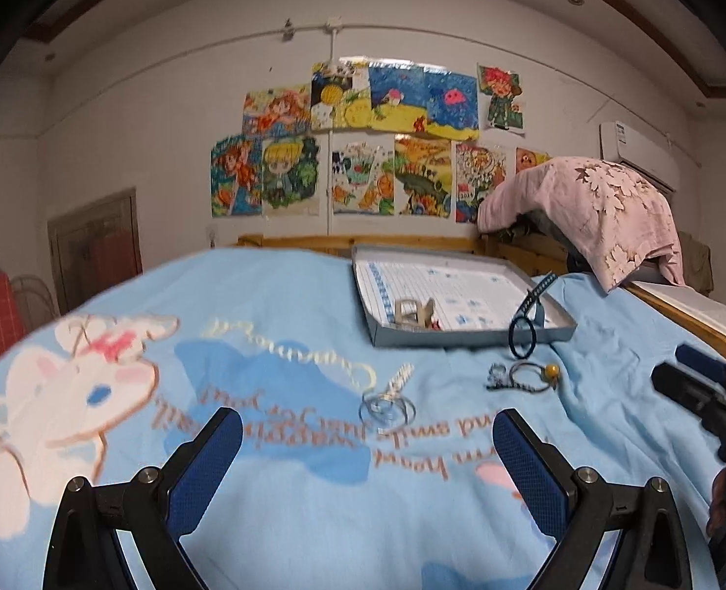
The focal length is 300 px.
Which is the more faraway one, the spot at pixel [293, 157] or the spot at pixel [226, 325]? The spot at pixel [293, 157]
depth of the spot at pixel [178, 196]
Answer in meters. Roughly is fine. Approximately 1.20 meters
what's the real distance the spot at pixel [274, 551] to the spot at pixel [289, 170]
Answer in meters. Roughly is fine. Approximately 1.31 meters
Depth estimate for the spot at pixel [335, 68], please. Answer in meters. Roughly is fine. Approximately 1.08 meters
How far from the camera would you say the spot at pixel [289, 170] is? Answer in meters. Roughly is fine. Approximately 1.21 meters
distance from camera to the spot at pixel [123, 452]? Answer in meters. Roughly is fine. Approximately 0.13 meters
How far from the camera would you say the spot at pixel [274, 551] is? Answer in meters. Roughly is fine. Approximately 0.11 meters
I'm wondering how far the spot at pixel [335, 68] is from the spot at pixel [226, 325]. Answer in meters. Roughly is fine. Approximately 1.31 meters
